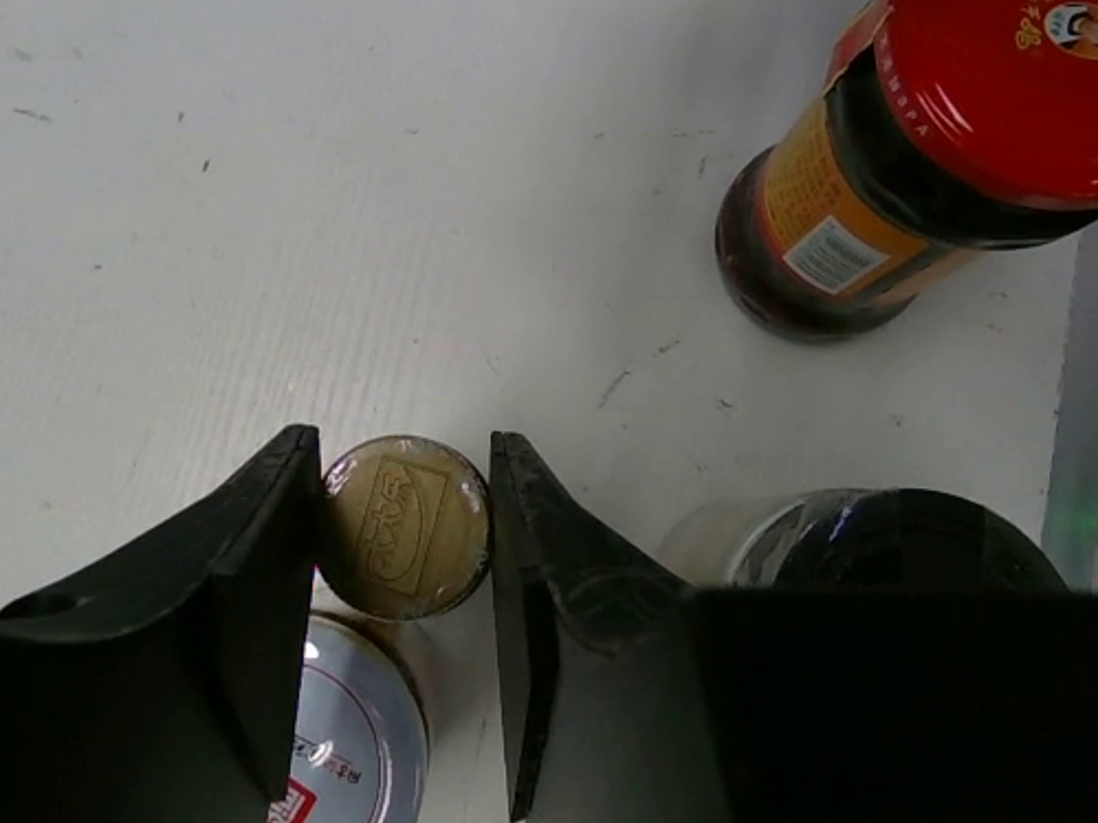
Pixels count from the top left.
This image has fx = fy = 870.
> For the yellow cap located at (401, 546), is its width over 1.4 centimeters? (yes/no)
Yes
